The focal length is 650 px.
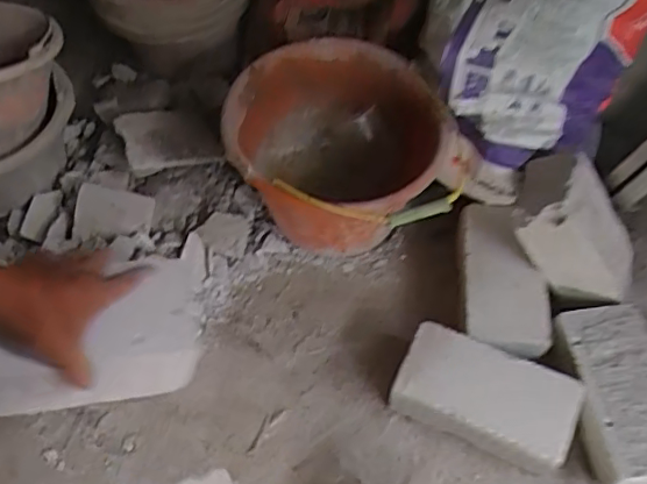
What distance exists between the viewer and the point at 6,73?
2.647 feet

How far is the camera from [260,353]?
0.86m

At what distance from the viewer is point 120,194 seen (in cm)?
90.5

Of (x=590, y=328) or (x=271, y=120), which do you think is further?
(x=271, y=120)

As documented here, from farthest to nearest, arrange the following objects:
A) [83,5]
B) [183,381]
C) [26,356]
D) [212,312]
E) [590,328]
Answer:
[83,5] → [212,312] → [590,328] → [183,381] → [26,356]

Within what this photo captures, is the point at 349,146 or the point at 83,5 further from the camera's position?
the point at 83,5

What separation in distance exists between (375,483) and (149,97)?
0.67 meters

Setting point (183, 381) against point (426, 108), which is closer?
point (183, 381)

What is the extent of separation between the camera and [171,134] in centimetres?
96.9

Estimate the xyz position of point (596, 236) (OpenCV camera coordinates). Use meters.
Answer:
(0.315, -0.006, 0.752)

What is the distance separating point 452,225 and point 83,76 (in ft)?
2.22

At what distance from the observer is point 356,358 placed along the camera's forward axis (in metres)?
0.86

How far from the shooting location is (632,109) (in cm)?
89.1

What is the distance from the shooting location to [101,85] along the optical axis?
1.11 meters

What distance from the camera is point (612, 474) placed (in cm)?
70.5

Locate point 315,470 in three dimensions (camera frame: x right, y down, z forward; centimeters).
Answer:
(-0.9, 27.1, 77.4)

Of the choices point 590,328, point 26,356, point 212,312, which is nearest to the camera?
point 26,356

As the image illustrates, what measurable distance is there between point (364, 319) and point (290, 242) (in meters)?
0.15

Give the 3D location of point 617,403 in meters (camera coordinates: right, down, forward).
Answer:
(0.330, 0.181, 0.731)

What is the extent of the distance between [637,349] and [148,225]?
2.134ft

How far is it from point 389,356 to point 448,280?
12.5 centimetres

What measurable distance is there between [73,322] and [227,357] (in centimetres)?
32.2

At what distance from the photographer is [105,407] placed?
0.82m
